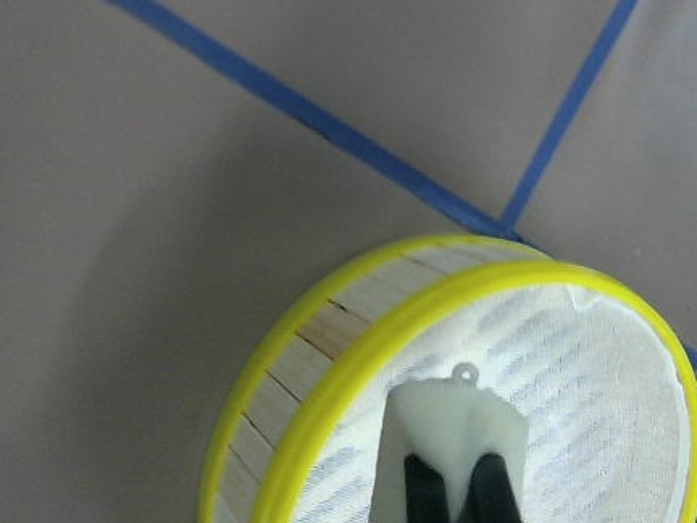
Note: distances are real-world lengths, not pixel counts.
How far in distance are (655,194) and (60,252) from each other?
293 mm

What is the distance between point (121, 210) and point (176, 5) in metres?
0.076

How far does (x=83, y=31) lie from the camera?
10.06 inches

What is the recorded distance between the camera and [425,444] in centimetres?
15.6

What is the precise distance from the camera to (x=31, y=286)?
0.264 m

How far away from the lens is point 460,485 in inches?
5.80

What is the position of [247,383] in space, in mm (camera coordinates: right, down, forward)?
(-39, 48, 297)

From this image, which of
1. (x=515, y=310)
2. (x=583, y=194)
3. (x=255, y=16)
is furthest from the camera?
(x=583, y=194)

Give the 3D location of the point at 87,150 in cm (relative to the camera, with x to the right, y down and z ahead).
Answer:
(-9.0, -3.8, 26.3)

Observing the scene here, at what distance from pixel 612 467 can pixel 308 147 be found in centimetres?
20.0

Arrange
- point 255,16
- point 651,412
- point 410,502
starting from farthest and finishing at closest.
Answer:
1. point 651,412
2. point 255,16
3. point 410,502

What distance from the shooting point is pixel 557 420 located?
33.3cm

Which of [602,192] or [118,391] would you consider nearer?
[118,391]

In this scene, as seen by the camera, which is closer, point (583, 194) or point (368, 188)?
point (368, 188)

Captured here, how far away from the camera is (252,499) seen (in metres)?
0.271

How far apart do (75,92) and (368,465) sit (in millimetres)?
180

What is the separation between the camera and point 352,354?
0.259m

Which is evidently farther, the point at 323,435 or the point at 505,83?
the point at 505,83

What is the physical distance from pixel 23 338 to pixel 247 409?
3.27 inches

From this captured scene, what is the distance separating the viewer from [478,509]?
5.31 inches

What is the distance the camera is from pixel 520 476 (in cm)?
15.8

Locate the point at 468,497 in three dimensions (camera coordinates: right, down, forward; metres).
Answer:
(0.024, 0.046, 0.146)

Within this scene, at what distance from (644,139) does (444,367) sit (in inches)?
6.77
